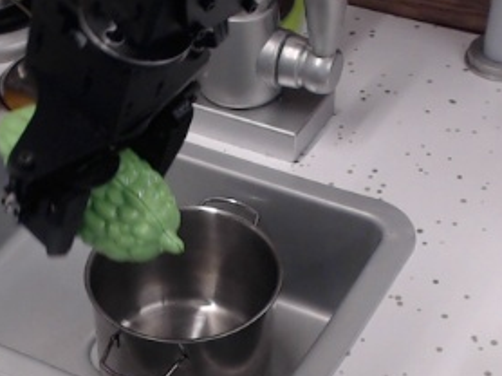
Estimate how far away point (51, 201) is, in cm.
40.6
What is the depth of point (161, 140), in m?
0.448
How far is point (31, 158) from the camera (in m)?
0.390
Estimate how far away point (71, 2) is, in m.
0.372
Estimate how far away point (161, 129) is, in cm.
44.0
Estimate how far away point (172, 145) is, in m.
0.452
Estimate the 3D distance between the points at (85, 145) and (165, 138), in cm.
5.4
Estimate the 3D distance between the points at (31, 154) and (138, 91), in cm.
4.4
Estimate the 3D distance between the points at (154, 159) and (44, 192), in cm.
6.8
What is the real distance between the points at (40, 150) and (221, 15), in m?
0.082
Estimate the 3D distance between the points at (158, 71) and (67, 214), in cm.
7.2
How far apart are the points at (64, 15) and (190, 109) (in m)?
0.080
